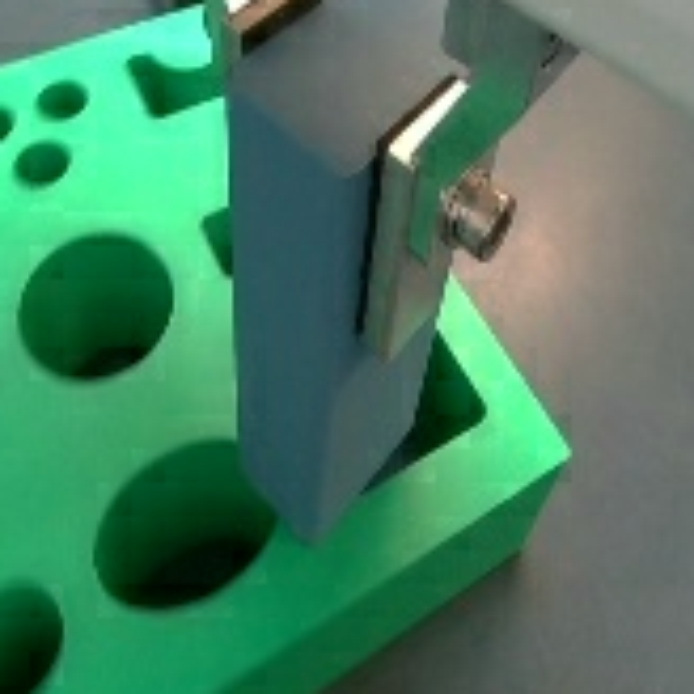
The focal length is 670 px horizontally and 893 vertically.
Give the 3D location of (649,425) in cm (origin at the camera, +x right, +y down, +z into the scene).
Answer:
(12.7, 2.5, 29.1)

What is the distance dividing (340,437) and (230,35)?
74 millimetres

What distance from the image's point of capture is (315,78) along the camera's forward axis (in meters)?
0.13

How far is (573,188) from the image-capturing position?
362 millimetres

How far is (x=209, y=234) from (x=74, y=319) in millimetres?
60

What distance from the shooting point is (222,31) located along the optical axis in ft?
0.42

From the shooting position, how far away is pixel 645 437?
28.8 centimetres

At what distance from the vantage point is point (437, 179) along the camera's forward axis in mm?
114

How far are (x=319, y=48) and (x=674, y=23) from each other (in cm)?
7.5

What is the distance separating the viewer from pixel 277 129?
12.0cm

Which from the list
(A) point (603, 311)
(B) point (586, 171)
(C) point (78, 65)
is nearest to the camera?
(C) point (78, 65)

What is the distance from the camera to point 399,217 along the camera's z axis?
0.393ft

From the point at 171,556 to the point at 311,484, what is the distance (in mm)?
88

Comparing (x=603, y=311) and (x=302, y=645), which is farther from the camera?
(x=603, y=311)

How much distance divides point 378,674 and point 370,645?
1.2 centimetres

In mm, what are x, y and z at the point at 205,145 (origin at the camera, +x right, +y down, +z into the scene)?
(-59, -62, 272)

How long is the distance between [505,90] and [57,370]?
0.698 ft

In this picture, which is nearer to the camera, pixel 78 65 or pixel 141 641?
pixel 141 641

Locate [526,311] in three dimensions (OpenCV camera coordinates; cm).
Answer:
(8.3, -1.2, 31.6)

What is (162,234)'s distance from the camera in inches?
9.63

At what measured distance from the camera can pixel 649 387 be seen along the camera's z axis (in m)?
0.30

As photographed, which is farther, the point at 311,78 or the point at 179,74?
the point at 179,74

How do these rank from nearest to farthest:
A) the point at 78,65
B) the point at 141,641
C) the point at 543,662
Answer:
1. the point at 141,641
2. the point at 543,662
3. the point at 78,65
